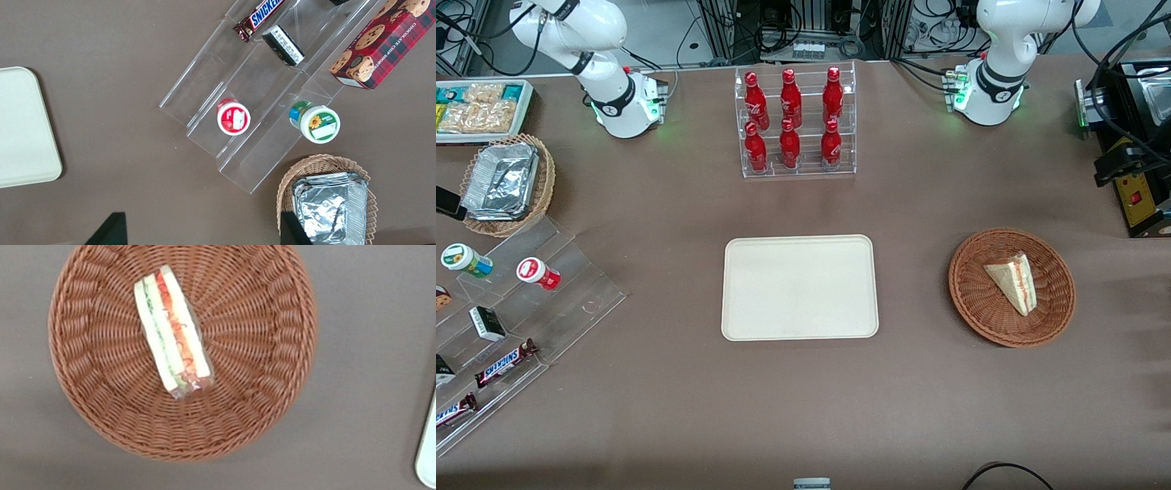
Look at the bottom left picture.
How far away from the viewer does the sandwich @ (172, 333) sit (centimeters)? 49.0 cm
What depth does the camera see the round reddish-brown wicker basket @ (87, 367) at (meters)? 0.582 m
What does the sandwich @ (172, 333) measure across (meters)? 0.052 m
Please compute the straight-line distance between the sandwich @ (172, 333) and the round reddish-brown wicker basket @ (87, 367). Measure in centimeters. 13.7 cm
